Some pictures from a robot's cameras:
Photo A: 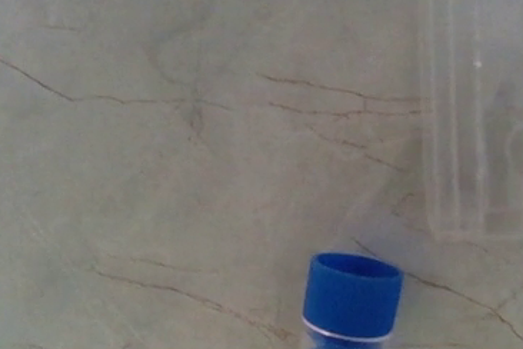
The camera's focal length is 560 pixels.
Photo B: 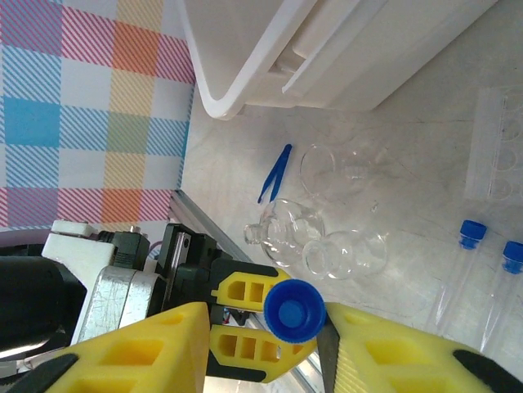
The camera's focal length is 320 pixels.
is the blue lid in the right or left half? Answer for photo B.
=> Right
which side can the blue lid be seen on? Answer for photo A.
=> Right
